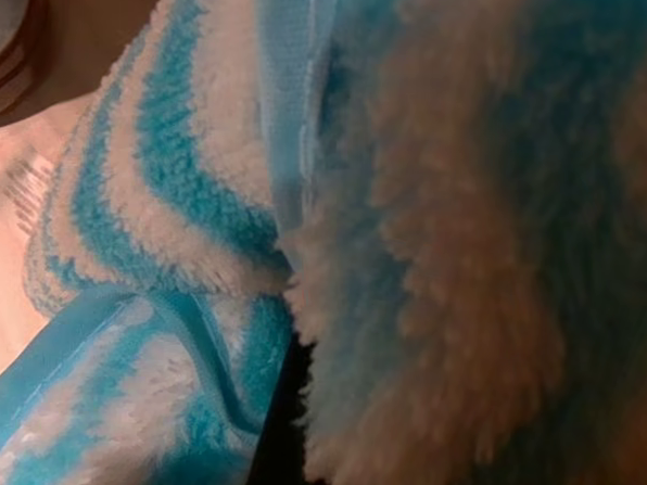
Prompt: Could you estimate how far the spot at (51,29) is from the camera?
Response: approximately 0.26 meters

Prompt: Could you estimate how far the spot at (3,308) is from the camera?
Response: approximately 0.24 meters

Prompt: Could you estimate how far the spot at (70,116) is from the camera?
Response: approximately 0.26 meters

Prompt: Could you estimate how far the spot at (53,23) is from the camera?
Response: approximately 0.26 meters

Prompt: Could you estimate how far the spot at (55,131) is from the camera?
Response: approximately 0.26 meters

